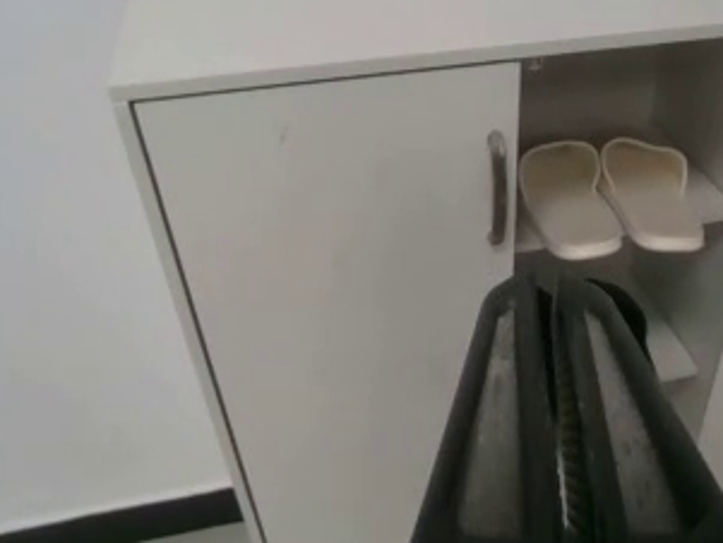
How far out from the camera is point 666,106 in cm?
74.6

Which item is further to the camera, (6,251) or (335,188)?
(6,251)

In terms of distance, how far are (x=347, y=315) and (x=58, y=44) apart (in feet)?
1.104

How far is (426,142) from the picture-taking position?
1.587 ft

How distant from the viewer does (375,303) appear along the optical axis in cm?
55.0

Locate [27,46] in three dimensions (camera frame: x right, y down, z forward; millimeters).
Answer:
(-259, -175, 682)

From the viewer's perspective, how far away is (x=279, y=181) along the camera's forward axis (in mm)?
482

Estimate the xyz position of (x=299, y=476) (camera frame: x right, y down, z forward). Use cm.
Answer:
(-4.9, 16.6, 64.0)

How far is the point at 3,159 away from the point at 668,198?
1.852 ft

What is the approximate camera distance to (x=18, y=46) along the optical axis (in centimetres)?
68.2

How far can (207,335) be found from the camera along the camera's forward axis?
1.762 ft

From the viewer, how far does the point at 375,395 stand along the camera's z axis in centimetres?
60.1

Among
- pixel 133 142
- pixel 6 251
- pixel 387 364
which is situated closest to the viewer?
pixel 133 142

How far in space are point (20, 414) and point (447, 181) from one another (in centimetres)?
60.7

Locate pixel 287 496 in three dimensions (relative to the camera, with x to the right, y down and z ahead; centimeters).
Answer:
(-6.0, 18.4, 65.2)

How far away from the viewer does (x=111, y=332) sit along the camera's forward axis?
849 mm

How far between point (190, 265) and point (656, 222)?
0.357 m

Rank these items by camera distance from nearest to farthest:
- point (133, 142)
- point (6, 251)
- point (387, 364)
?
point (133, 142), point (387, 364), point (6, 251)

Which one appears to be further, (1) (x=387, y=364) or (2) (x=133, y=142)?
(1) (x=387, y=364)

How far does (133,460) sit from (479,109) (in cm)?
66.7

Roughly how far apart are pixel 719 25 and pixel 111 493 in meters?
0.843

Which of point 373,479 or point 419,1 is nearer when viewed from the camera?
point 419,1

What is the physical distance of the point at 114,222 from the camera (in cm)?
77.6
